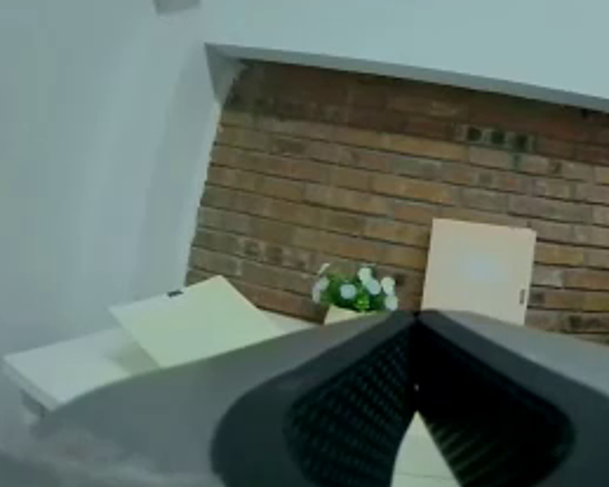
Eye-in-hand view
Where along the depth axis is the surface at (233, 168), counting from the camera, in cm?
101 centimetres

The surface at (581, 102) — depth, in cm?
65 centimetres

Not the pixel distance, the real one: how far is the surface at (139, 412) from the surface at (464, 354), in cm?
7 centimetres

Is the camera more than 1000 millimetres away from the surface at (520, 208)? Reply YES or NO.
NO

